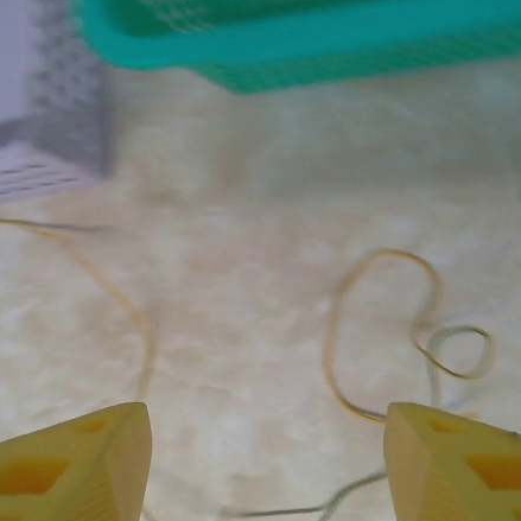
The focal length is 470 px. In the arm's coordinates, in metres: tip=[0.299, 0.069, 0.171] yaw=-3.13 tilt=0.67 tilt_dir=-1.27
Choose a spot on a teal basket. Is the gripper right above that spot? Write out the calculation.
Teal basket: pixel (258, 25)
Spot straight below the gripper: (332, 369)
Error right in the picture ≈ -0.015 m
Error up in the picture ≈ 0.129 m
Picture right, in the arm's axes = (cos(yaw), sin(yaw)) = (cos(-3.13), sin(-3.13)) = (-1.000, -0.012)
Picture up, in the arm's axes = (-sin(yaw), cos(yaw)) = (0.012, -1.000)
Move = error right · picture right + error up · picture up = -0.015 · (-1.000, -0.012) + 0.129 · (0.012, -1.000) = (0.017, -0.129) m
Target = tip + move = (0.299, 0.069) + (0.017, -0.129) = (0.316, -0.060) m
Length of the move = √(0.017² + (-0.129)²) = 0.130 m
Lined up (within 0.02 m)? 0.130 ≥ 0.02, so no
